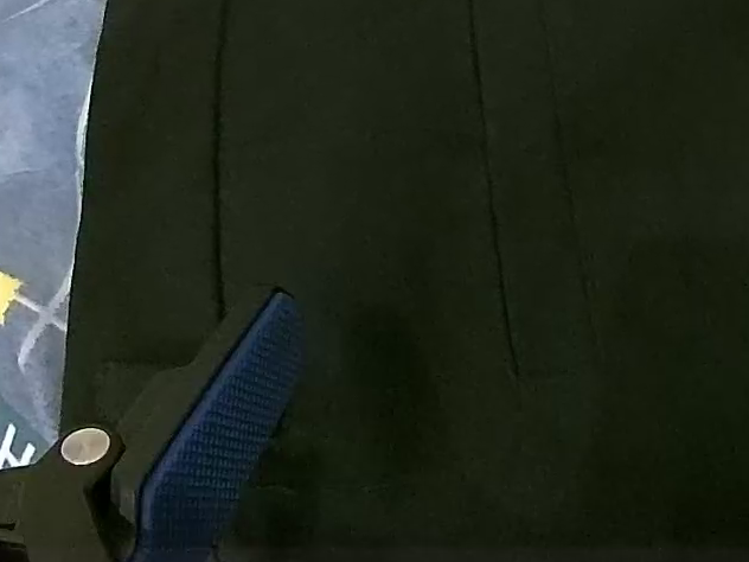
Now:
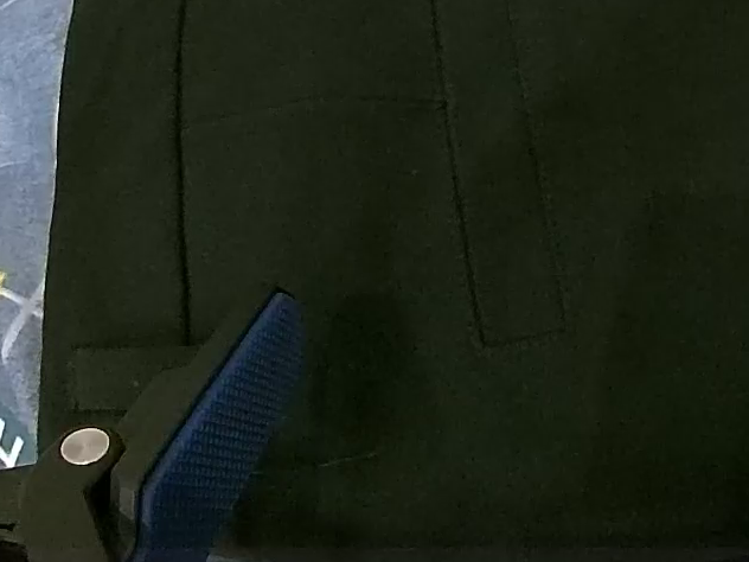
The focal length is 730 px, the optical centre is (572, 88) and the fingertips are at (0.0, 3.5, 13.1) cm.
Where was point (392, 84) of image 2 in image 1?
[434, 118]
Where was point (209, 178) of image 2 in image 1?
[247, 200]
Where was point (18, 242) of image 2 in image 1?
[36, 250]
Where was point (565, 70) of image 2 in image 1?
[601, 110]
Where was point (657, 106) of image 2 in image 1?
[688, 149]
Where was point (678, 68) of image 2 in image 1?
[709, 113]
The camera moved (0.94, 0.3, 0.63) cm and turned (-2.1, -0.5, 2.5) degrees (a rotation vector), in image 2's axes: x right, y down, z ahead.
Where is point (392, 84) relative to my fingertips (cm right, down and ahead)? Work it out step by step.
Match in image 1: (434, 118)
Lens distortion: small
Without the rotation = (434, 118) rotated by (2.1, 0.5, -2.5) degrees = (442, 97)
Disparity in x = 442 - 392 = 50 px
Pixels from centre = 442 - 572 = -130 px
Depth = (focal length * move right - pixels from centre * move ahead) / disparity = (730 * 0.94 - (-130) * 0.63) / 50 = (686.2 - (-81.9)) / 50 = 768.1 / 50 = 15.4 cm
Right of the camera = (x - centre x) * depth / focal length = (392 - 572) * 15.4 / 730 = -3.8 cm
Down from the camera = (y - centre y) * depth / focal length = (84 - 88) * 15.4 / 730 = -0.1 cm
From the fingertips = (right, down, depth) - fingertips = (-3.8, -0.1, 15.4) - (0.0, 3.5, 13.1) = (-3.8, -3.6, 2.3) cm
Between the fingers? no
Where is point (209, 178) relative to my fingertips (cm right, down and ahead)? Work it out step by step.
Match in image 1: (247, 200)
Lens distortion: too large to triangulate
Depth ~ 14.3 cm
Right of the camera ~ -7.9 cm
Down from the camera ~ 1.9 cm
From the fingertips = (right, down, depth) - fingertips = (-7.9, 1.9, 14.3) - (0.0, 3.5, 13.1) = (-7.9, -1.6, 1.2) cm
Between the fingers? no
